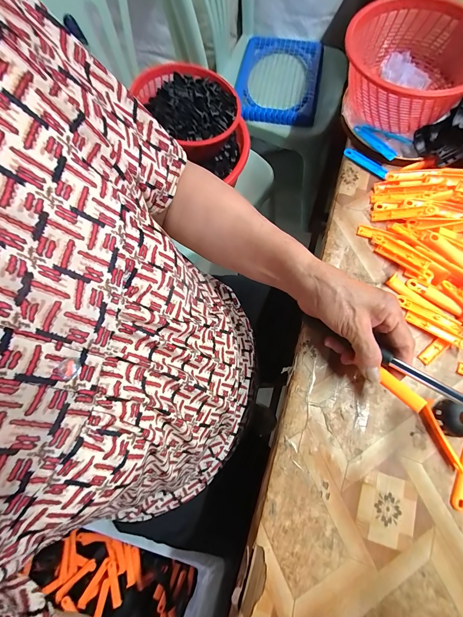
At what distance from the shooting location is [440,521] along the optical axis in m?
0.236

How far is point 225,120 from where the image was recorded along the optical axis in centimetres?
59.8

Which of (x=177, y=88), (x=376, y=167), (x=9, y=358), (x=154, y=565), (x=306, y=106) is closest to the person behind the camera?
(x=9, y=358)

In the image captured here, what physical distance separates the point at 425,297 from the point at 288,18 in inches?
40.68

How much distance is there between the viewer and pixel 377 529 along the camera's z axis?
241mm

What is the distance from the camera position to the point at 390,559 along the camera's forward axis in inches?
9.16

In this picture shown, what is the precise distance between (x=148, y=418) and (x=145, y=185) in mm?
215

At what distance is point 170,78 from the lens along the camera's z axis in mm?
644

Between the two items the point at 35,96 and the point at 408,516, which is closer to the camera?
the point at 35,96

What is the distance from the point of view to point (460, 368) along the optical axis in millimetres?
275

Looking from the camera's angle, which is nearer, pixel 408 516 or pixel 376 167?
pixel 408 516

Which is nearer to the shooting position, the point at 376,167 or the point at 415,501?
the point at 415,501

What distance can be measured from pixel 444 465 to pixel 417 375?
0.117 metres

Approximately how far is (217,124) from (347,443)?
64.3 cm

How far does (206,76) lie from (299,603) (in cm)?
89.1

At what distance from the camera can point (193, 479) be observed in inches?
14.85

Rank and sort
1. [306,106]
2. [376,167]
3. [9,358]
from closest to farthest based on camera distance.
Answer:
1. [9,358]
2. [376,167]
3. [306,106]

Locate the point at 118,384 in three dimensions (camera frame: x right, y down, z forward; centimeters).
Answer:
(-7.8, 5.7, 20.2)

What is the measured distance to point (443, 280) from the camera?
302 millimetres

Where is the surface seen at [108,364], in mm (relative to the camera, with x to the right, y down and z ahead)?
(-84, 42, 200)

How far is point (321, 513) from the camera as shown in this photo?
25.4 centimetres

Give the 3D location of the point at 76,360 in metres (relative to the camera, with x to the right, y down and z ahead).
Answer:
(-0.096, 0.035, 0.183)

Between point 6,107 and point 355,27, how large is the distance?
404 mm
